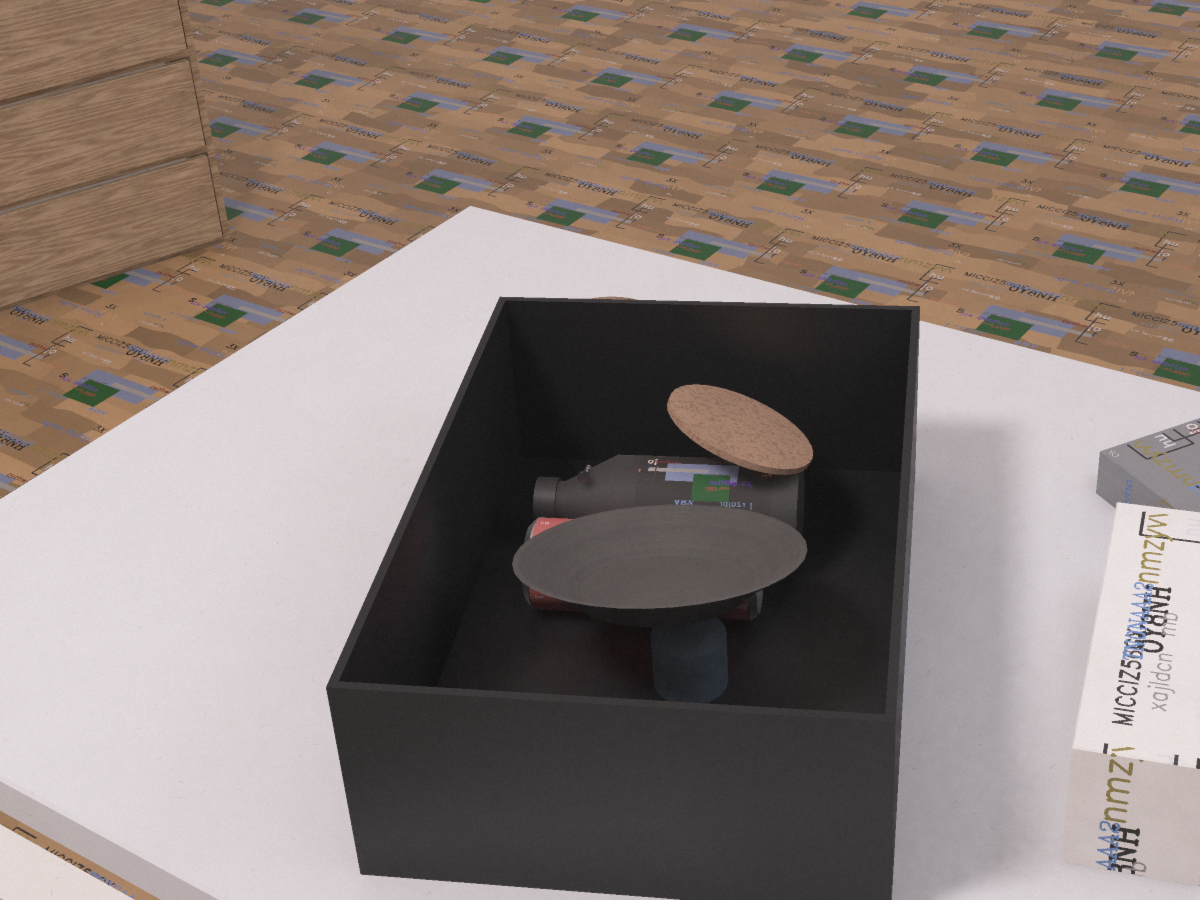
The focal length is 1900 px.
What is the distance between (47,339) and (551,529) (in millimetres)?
1888

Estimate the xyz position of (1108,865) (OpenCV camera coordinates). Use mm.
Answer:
(243, 199, 907)

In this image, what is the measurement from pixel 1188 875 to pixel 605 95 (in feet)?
8.74

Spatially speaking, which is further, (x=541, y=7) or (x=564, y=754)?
(x=541, y=7)

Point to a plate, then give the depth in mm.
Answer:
(660, 562), 1048 mm

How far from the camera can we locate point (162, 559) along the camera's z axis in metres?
1.18

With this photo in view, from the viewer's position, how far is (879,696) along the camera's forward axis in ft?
3.35

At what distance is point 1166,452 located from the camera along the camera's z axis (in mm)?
1149

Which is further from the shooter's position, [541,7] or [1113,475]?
[541,7]

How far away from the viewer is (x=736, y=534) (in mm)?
1053

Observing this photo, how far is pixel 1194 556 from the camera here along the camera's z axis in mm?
992

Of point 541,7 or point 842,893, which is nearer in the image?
point 842,893

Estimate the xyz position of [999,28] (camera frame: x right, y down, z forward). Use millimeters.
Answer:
(750, -791, 3560)

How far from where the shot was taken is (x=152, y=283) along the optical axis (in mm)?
2895

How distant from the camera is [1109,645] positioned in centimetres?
93.5

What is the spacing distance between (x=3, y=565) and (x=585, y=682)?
1.293 ft

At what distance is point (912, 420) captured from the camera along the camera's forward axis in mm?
1035

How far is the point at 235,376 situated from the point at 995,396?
1.763ft
